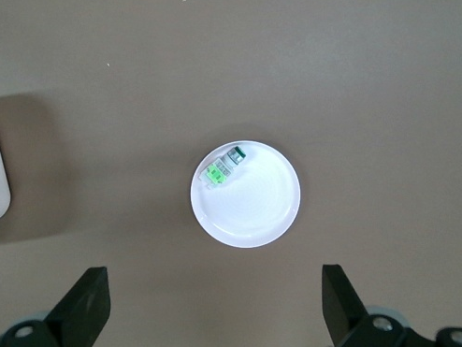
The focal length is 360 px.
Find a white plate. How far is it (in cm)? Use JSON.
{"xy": [251, 209], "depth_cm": 62.6}
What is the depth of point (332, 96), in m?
0.600
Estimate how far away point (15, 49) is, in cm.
61.4
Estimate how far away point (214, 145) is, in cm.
61.9
